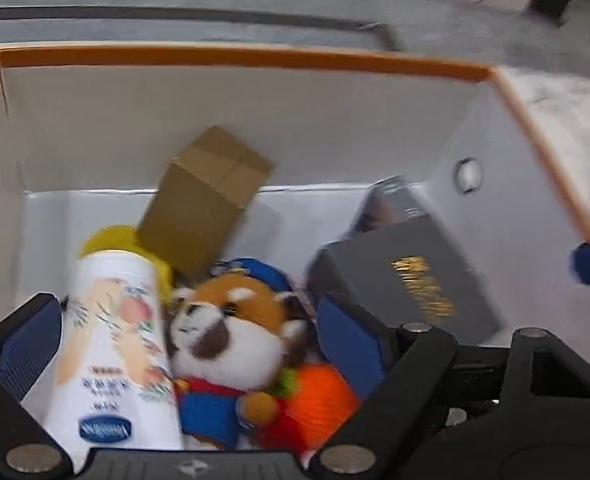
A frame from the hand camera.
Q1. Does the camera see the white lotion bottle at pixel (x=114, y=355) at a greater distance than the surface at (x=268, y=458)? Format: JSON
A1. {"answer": true}

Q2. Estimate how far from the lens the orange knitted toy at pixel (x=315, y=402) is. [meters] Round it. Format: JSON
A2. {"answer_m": 0.25}

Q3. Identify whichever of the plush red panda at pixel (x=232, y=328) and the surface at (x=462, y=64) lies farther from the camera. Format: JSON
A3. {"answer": "surface at (x=462, y=64)"}

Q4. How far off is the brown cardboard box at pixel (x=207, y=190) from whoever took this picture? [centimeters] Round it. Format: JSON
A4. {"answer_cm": 26}

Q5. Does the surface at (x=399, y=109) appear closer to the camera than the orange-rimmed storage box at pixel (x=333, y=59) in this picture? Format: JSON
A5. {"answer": false}

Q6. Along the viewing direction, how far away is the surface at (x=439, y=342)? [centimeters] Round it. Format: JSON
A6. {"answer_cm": 10}

